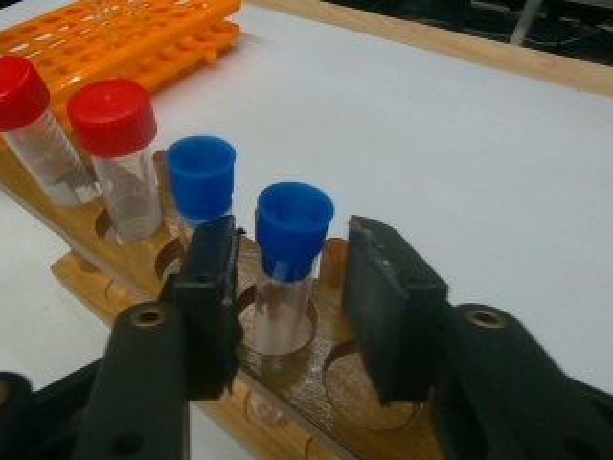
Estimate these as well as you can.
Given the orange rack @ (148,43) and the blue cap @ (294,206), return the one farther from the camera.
The orange rack is the farther one.
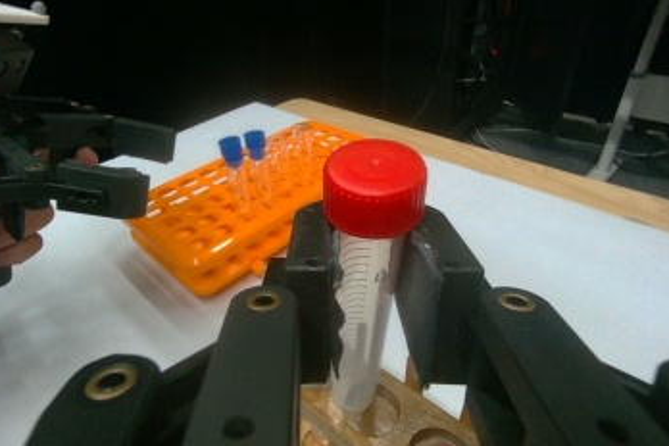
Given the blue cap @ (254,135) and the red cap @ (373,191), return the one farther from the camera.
The blue cap is the farther one.
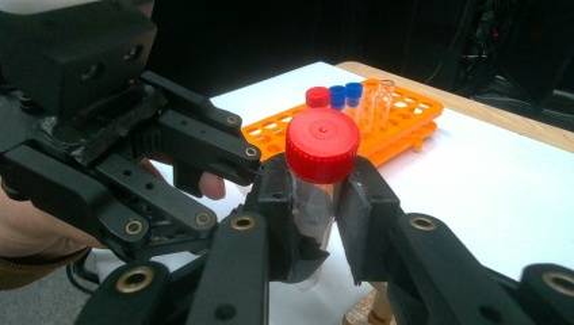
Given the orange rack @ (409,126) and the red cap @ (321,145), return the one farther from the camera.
The orange rack is the farther one.
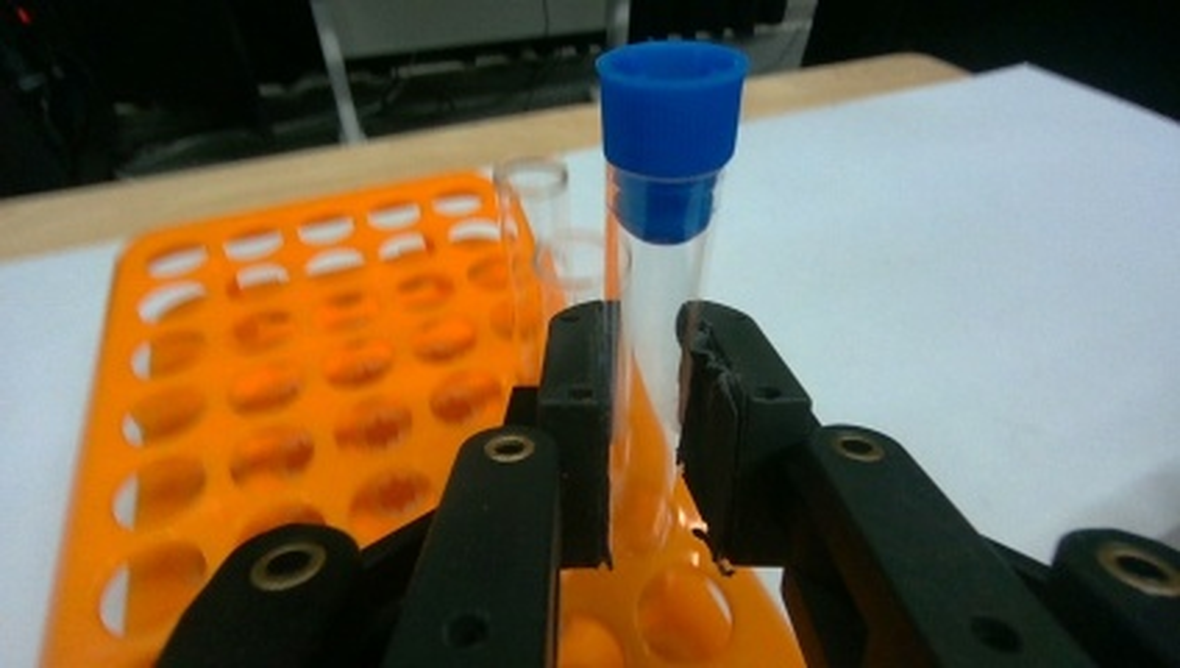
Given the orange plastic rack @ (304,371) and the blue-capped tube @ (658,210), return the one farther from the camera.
The orange plastic rack is the farther one.
